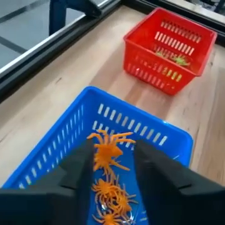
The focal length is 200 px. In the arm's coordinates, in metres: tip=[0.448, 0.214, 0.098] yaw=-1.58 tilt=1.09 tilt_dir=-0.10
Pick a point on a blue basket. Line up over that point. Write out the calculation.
Blue basket: pixel (60, 143)
Going straight down, the gripper lands at: (90, 209)
Gap right in the picture: about -0.033 m
Gap up in the picture: about 0.045 m
Picture right, in the arm's axes = (cos(yaw), sin(yaw)) = (cos(-1.58), sin(-1.58)) = (-0.009, -1.000)
Picture up, in the arm's axes = (-sin(yaw), cos(yaw)) = (1.000, -0.009)
Move = gap right * picture right + gap up * picture up = -0.033 * (-0.009, -1.000) + 0.045 * (1.000, -0.009) = (0.045, 0.033) m
New position = tip + move = (0.448, 0.214) + (0.045, 0.033) = (0.493, 0.247) m
Distance to move = sqrt(0.045^2 + 0.033^2) = 0.056 m
Lined up before the move (within 0.02 m)? 0.056 >= 0.02, so no
